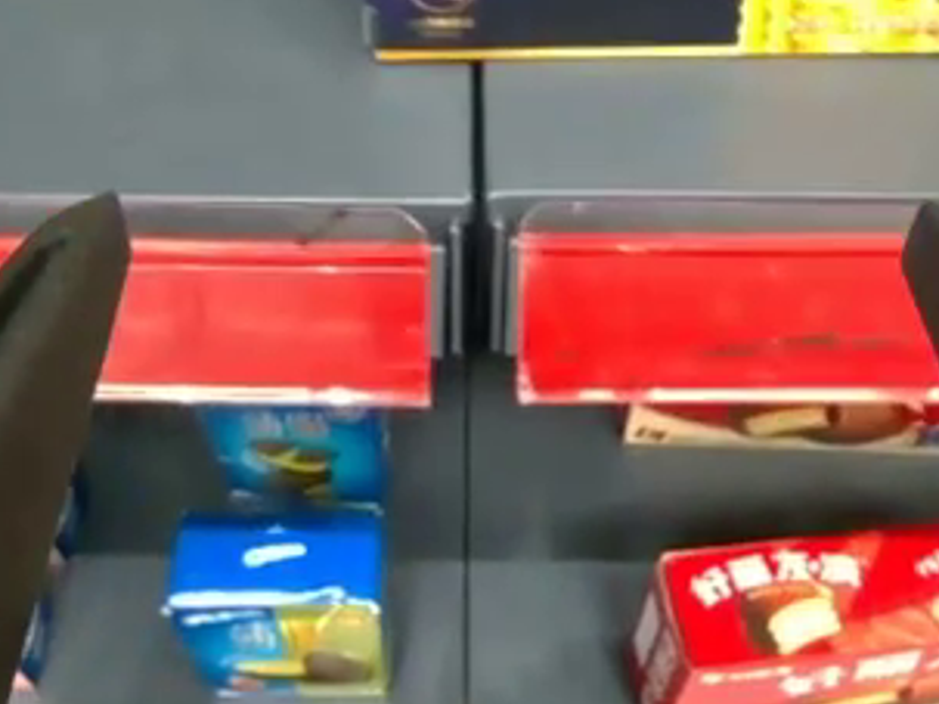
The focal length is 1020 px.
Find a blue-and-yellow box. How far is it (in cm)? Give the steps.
Pixel: (274, 590)
Edge pixels: (168, 601), (379, 601)
Apparent span = 379 − 168 = 211 px
Actual span ≈ 10.0 cm
Distance = focal length × actual span / apparent span = 1020 × 10.0 / 211 = 48.3 cm
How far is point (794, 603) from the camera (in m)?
0.491
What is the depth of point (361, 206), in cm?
23.1
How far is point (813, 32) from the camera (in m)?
0.254
